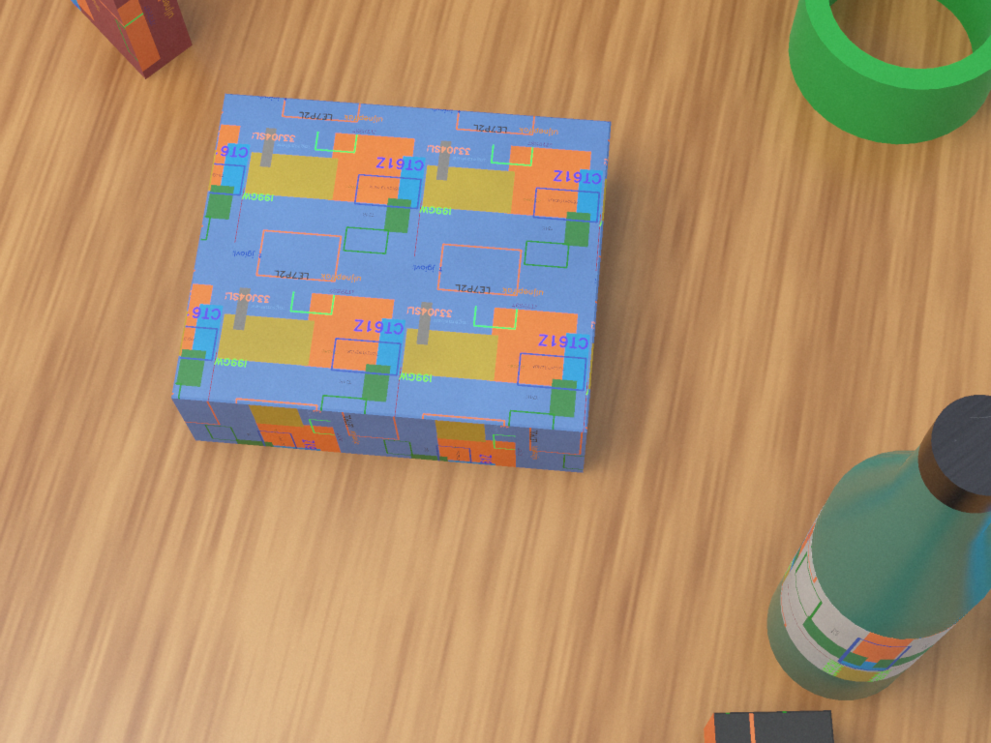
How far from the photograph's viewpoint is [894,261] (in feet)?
2.415

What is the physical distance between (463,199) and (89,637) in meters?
0.239

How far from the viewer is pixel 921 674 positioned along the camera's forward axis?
668mm

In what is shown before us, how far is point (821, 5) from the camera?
2.394ft

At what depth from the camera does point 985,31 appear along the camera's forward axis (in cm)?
75.2

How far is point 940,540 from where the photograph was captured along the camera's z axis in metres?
0.498

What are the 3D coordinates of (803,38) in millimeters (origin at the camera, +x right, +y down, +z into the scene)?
(139, -150, 743)

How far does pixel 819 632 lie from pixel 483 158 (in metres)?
0.244

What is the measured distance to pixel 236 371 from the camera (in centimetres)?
66.5

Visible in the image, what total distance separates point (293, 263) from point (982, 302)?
303 mm

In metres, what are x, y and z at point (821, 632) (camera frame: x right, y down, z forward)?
(0.117, 0.094, 0.594)

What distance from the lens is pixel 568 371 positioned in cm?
66.2

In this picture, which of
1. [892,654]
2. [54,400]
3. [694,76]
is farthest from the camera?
[694,76]

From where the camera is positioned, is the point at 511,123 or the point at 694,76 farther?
the point at 694,76

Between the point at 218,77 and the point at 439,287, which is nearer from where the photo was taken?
the point at 439,287

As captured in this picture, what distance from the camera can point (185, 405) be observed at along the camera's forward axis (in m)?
0.669

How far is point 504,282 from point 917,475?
9.42 inches
